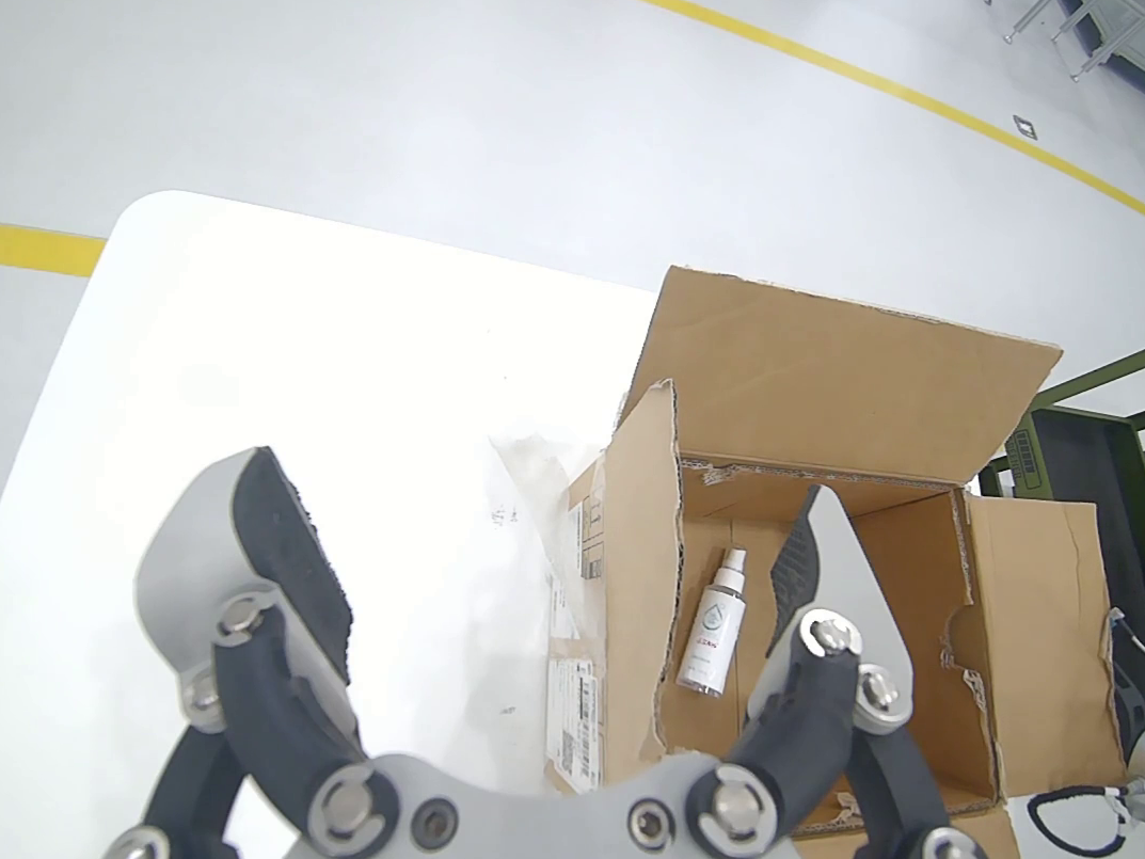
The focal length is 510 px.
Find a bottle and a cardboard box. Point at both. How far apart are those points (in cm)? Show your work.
Bottle: at (712, 641), depth ~ 45.1 cm
Cardboard box: at (760, 391), depth ~ 32.4 cm
Gap across the image ~ 20.5 cm
Depth gap = 45.1 - 32.4 = 12.7 cm
Distance = sqrt(gap across the image**2 + depth gap**2) = sqrt(20.5**2 + 12.7**2) = 24.1 cm
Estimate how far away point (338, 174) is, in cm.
124.7
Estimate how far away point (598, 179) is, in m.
1.44
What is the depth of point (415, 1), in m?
1.46
